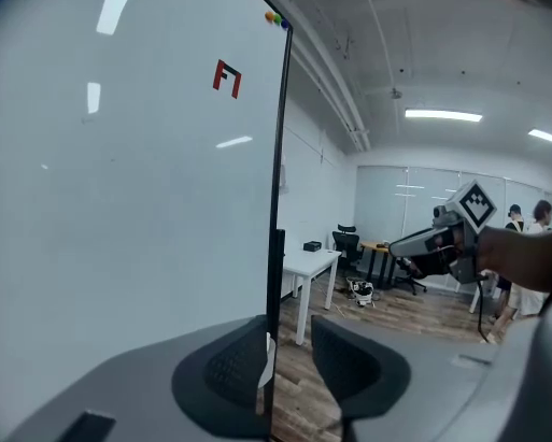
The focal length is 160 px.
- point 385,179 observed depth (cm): 303
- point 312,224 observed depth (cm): 245
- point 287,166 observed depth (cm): 190
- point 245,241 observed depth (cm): 28
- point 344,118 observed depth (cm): 230
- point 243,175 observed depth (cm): 27
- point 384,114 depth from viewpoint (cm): 285
